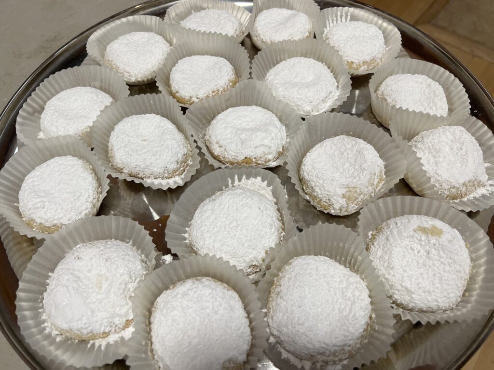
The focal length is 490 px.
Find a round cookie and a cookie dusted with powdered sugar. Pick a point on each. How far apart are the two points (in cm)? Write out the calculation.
Round cookie: pixel (323, 307), depth ~ 20.9 cm
Cookie dusted with powdered sugar: pixel (94, 291), depth ~ 21.6 cm
Offset across the image ~ 10.0 cm
Depth offset = 21.6 - 20.9 = 0.7 cm
Total distance = sqrt(offset across the image**2 + depth offset**2) = sqrt(10.0**2 + 0.7**2) = 10.0 cm
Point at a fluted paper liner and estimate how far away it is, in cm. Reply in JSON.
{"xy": [210, 190], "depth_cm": 25.6}
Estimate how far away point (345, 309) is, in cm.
20.9
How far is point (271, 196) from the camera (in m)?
0.253
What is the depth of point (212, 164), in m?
0.267
